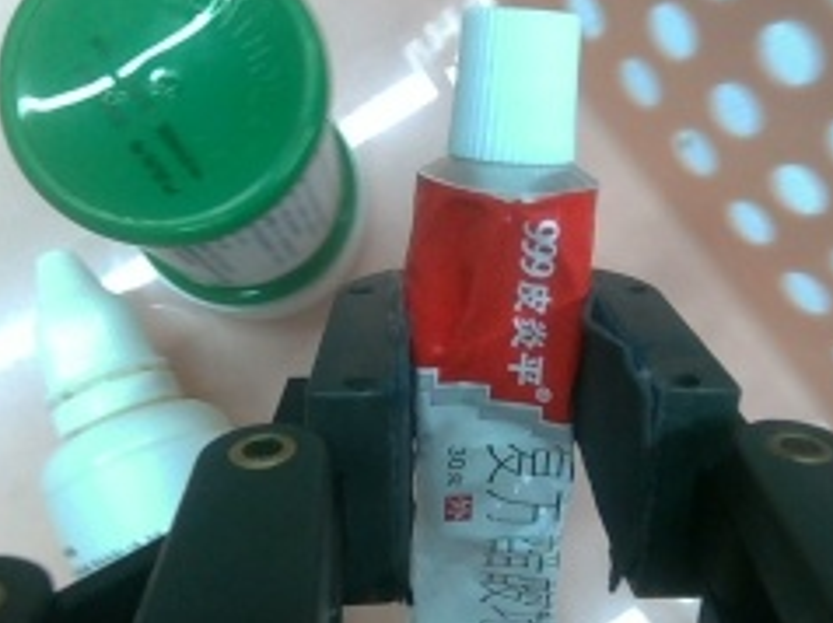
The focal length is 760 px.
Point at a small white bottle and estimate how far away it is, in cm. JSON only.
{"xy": [134, 428], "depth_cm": 11.3}
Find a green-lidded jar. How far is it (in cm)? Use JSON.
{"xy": [176, 141], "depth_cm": 9.0}
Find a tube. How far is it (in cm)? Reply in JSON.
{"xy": [505, 194], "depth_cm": 9.0}
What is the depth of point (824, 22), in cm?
8.9
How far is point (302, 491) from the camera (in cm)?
7.2
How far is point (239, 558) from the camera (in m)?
0.064
